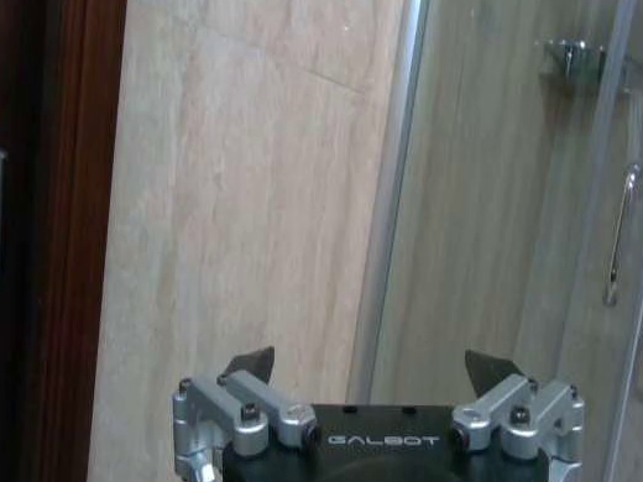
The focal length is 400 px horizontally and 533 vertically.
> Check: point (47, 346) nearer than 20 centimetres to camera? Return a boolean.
false
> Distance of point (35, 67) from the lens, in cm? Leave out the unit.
50.7
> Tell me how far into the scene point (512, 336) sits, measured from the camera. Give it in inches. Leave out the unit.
23.9
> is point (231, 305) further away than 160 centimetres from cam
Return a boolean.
false
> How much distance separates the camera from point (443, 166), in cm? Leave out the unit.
71.8
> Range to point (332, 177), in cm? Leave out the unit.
72.2
